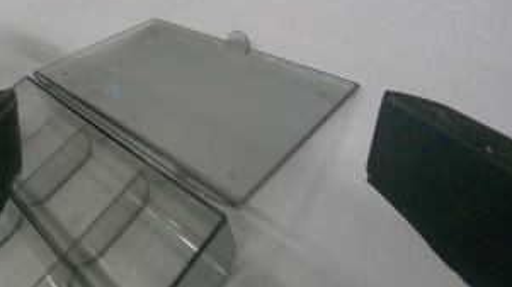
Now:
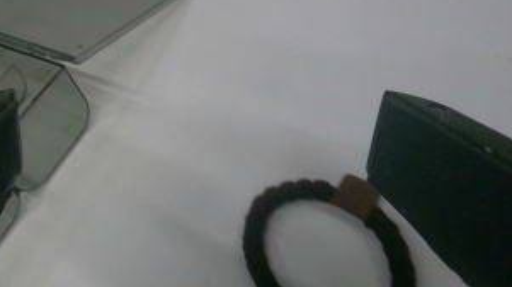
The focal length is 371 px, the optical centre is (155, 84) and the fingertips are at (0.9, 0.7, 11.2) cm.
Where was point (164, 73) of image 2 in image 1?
[327, 214]
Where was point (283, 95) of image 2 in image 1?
out of view
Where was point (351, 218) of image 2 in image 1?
out of view
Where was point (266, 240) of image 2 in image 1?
out of view
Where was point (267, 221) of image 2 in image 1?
out of view
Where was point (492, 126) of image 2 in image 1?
out of view
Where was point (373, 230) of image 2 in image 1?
out of view
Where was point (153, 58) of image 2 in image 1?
[310, 187]
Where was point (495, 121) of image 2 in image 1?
out of view
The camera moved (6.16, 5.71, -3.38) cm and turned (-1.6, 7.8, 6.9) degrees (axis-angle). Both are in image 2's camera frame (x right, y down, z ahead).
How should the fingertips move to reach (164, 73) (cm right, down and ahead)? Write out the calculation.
In image 1: (327, 214)
Lens distortion: small
Without the rotation = (327, 214) rotated by (1.6, -7.8, -6.9) degrees = (280, 179)
Disparity in x = 280 − 164 = 116 px
Pixels from centre = 280 − 155 = 125 px
Depth = (focal length × move right − pixels from centre × move ahead) ÷ disparity = (371 × 6.16 − 125 × (-3.38)) ÷ 116 = (2285.36 − (-422.5)) ÷ 116 = 2707.86 ÷ 116 = 23.3 cm
Right of the camera = (x − centre x) × depth ÷ focal length = (164 − 155) × 23.3 ÷ 371 = 0.6 cm
Down from the camera = (y − centre y) × depth ÷ focal length = (73 − 84) × 23.3 ÷ 371 = -0.7 cm
From the fingertips = (right, down, depth) − fingertips = (0.6, -0.7, 23.3) − (0.9, 0.7, 11.2) = (-0.3, -1.4, 12.1) cm
Between the fingers? no
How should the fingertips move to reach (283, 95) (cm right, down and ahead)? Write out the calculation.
In image 1: out of view, so can't triangulate
Depth by eye ≈ 19.3 cm
Right of the camera = (x − centre x) × depth ÷ focal length = (283 − 155) × 19.3 ÷ 371 = 6.7 cm
Down from the camera = (y − centre y) × depth ÷ focal length = (95 − 84) × 19.3 ÷ 371 = 0.6 cm
From the fingertips = (right, down, depth) − fingertips = (6.7, 0.6, 19.3) − (0.9, 0.7, 11.2) = (5.8, -0.1, 8.1) cm
Between the fingers? no
